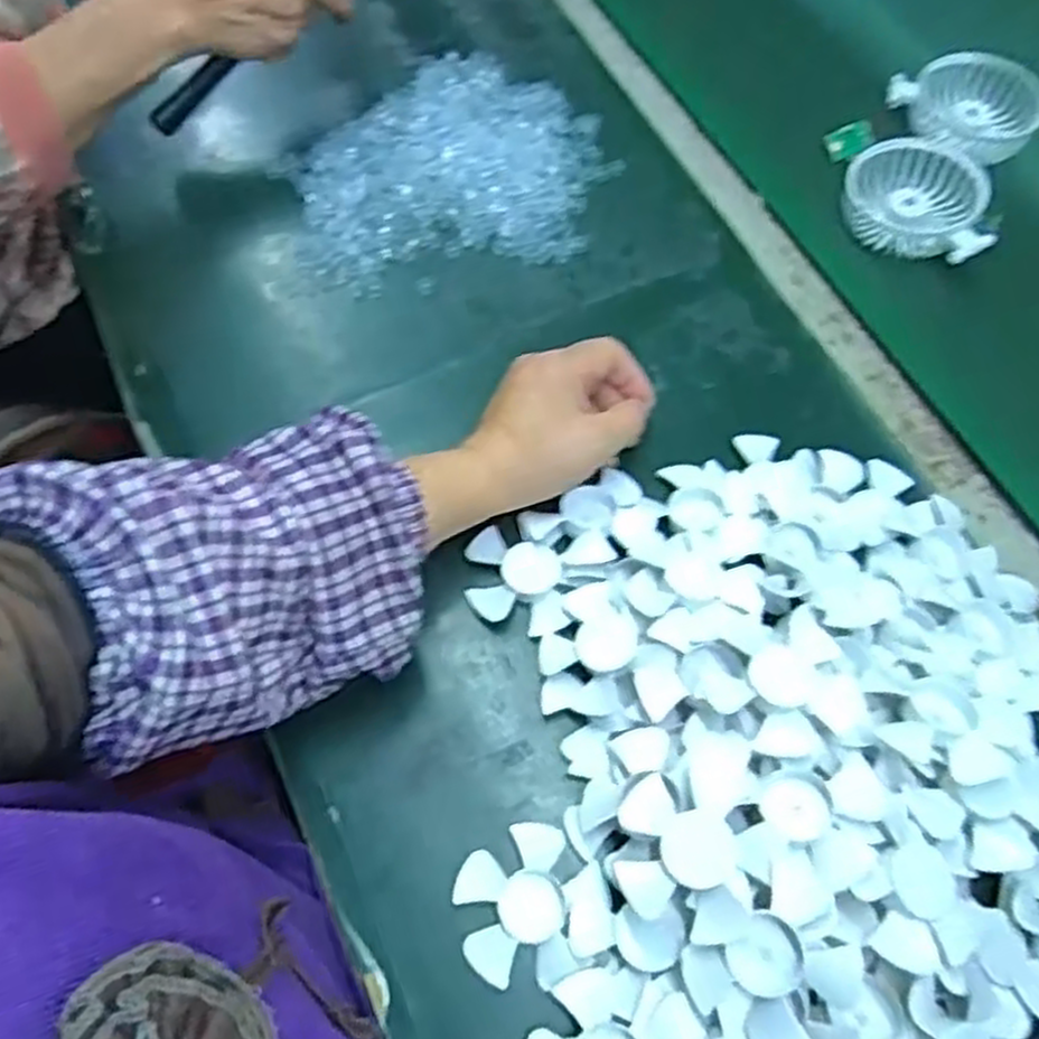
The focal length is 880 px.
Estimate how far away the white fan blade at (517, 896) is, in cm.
41.0
